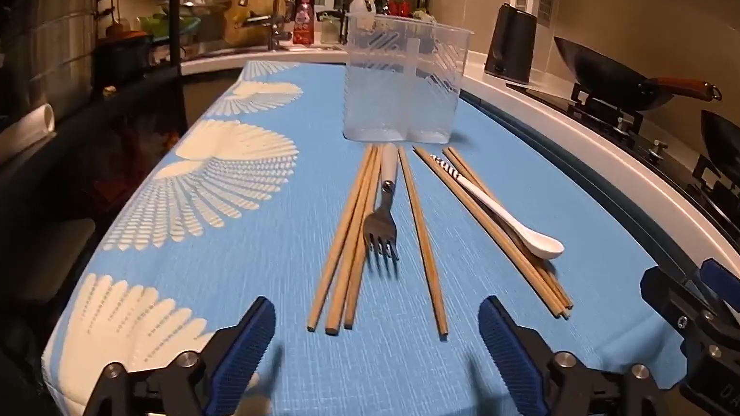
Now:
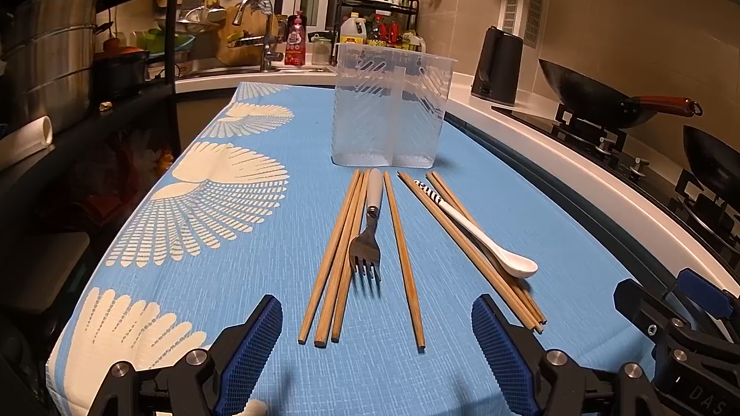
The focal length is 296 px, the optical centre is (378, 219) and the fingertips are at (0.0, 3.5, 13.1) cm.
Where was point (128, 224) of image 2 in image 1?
[128, 206]
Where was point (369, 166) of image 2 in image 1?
[383, 141]
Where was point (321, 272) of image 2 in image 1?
[332, 252]
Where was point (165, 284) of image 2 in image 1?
[164, 267]
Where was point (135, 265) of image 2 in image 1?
[133, 248]
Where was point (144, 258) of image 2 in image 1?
[143, 240]
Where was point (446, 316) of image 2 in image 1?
[469, 300]
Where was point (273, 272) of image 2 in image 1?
[280, 252]
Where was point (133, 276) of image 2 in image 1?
[131, 259]
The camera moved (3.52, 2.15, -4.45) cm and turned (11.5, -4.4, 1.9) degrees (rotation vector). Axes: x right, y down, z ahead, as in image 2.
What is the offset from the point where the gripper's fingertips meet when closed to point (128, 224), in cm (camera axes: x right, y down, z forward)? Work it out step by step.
Match in image 1: (128, 206)
Lens distortion: too large to triangulate
Depth by eye ≈ 19.7 cm
Right of the camera ≈ -22.8 cm
Down from the camera ≈ 0.5 cm
From the fingertips = (right, down, depth) - fingertips = (-22.8, 0.5, 19.7) - (0.0, 3.5, 13.1) = (-22.8, -3.0, 6.6) cm
Between the fingers? no
